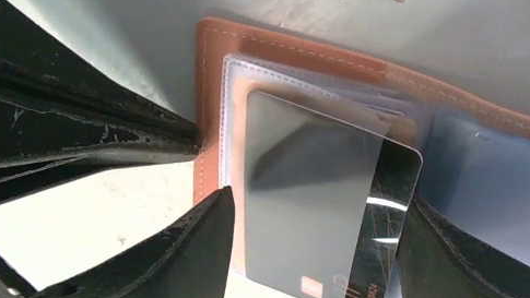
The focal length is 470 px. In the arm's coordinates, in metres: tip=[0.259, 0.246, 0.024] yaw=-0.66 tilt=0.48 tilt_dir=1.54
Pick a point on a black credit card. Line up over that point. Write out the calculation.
Black credit card: pixel (330, 173)
Where the gripper would land: (312, 197)
Error right in the image ≈ 0.005 m
Error up in the image ≈ 0.010 m
Image right, in the arm's axes = (cos(yaw), sin(yaw)) = (cos(-0.66), sin(-0.66)) = (0.790, -0.613)
Image up, in the arm's axes = (-sin(yaw), cos(yaw)) = (0.613, 0.790)
Move = error right * image right + error up * image up = 0.005 * (0.790, -0.613) + 0.010 * (0.613, 0.790) = (0.010, 0.005) m
Target = tip + move = (0.259, 0.246) + (0.010, 0.005) = (0.269, 0.251) m
Distance to move = sqrt(0.010^2 + 0.005^2) = 0.011 m
Lined up to begin with (within 0.02 m)? 0.011 < 0.02, so yes
